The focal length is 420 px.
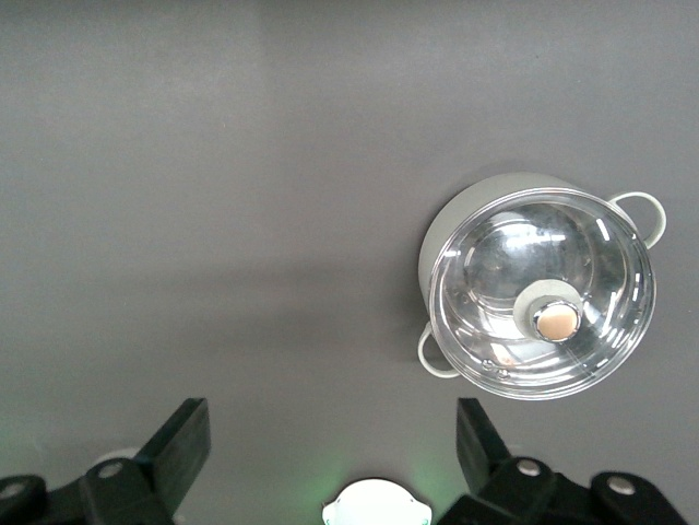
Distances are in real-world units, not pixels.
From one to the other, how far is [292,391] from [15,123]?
0.557m

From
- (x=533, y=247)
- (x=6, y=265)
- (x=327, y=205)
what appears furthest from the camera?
(x=6, y=265)

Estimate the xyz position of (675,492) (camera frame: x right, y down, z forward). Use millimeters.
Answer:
(527, 373, 686)

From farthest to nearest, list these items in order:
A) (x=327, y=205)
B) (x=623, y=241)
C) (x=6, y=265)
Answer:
(x=6, y=265) → (x=327, y=205) → (x=623, y=241)

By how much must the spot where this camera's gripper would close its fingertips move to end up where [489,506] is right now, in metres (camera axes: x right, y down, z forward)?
(0.039, -0.010, -0.078)

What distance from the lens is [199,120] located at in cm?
56.6

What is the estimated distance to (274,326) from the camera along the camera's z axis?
25.64 inches

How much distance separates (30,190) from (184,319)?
0.290 metres

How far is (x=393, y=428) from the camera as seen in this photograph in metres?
0.690

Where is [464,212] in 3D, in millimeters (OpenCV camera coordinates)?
(125, -57, 471)

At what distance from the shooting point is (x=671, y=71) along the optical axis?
1.660 feet

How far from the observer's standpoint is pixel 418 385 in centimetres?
66.3

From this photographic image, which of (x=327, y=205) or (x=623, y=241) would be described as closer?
(x=623, y=241)

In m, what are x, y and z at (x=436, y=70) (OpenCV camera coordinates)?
(0.105, -0.242, 0.526)

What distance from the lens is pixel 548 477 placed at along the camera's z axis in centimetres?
10.1

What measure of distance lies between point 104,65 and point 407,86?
401mm

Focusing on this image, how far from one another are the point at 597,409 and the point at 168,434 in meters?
0.706

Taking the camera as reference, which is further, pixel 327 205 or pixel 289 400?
pixel 289 400

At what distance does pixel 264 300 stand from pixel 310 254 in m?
0.103

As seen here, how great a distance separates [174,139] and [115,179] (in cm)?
11.0

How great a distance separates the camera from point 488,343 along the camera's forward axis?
51.3 centimetres

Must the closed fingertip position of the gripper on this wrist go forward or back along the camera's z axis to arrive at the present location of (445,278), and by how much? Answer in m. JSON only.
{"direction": "forward", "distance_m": 0.320}

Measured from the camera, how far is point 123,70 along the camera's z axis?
1.819ft

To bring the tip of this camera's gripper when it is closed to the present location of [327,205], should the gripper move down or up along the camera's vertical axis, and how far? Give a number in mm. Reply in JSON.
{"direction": "up", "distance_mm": 142}

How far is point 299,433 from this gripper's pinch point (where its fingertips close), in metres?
0.593

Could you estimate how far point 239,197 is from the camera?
59.4cm

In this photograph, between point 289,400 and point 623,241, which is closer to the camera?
point 623,241
